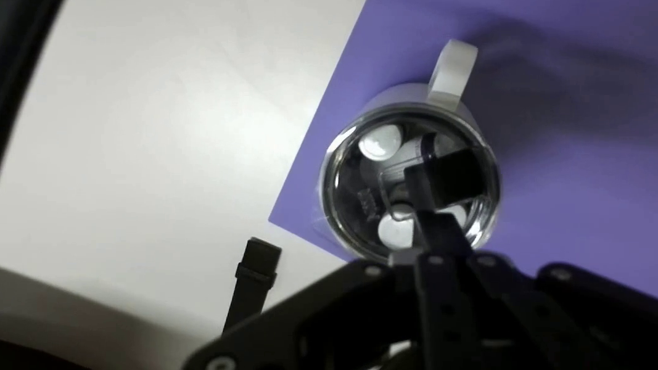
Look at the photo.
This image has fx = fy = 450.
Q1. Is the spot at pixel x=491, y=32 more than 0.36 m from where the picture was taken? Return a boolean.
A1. False

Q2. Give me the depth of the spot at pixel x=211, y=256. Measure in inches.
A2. 14.3

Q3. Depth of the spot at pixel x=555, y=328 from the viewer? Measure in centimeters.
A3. 8.9

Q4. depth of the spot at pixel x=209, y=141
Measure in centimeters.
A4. 33.2

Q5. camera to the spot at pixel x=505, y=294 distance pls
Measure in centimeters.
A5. 10.3

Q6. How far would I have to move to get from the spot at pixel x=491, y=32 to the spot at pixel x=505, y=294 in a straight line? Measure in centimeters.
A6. 21.3

